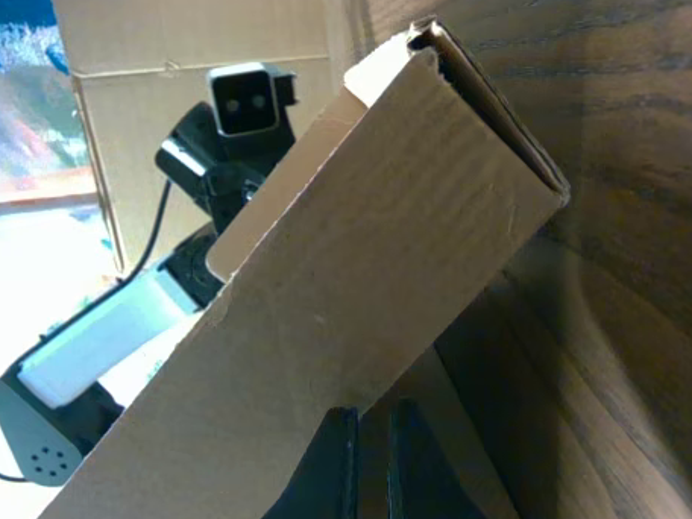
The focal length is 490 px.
**Which has the larger depth value, pixel 35,465 or pixel 52,94?**
Pixel 52,94

**how far pixel 35,465 from pixel 683,97**
23 in

**From pixel 506,94, how far is pixel 550,55?**
1 in

